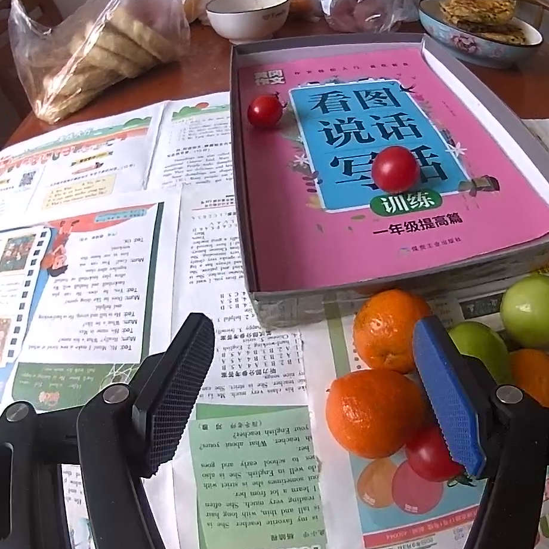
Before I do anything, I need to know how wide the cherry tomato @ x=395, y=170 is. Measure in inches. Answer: ~1.3 in.
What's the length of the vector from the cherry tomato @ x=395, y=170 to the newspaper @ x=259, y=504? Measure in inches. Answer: ~8.2 in.
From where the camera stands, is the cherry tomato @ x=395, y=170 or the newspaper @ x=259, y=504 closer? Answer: The newspaper.
